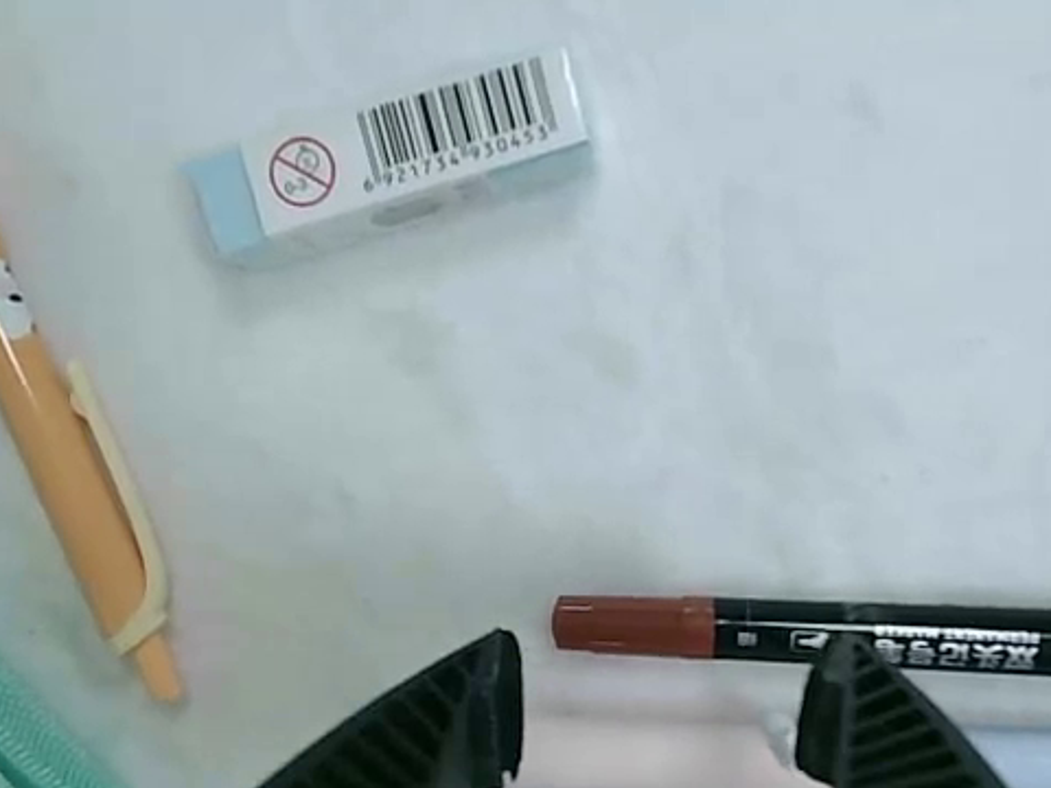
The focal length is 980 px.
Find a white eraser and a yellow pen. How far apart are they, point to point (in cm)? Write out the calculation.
White eraser: pixel (338, 176), depth: about 14.4 cm
Yellow pen: pixel (75, 460), depth: about 16.0 cm
Difference in the image plane: about 6.1 cm
Depth difference = 16.0 - 14.4 = 1.6 cm
Distance = sqrt(difference in the image plane^2 + depth difference^2) = sqrt(6.1^2 + 1.6^2) = 6.3 cm
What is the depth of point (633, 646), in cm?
15.6
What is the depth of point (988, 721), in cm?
16.0
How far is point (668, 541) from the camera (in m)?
0.161
